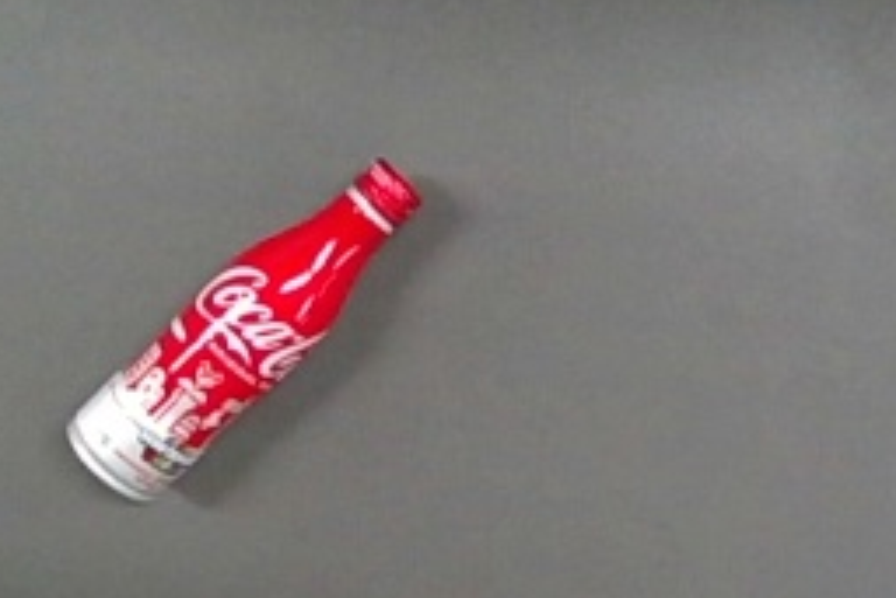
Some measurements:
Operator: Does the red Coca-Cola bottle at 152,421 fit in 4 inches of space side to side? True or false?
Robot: true
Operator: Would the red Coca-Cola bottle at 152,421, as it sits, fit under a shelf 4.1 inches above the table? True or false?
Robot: true
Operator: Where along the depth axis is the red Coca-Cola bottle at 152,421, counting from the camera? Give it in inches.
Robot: 23.4 inches
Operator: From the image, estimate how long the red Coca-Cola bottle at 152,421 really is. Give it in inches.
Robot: 7.6 inches
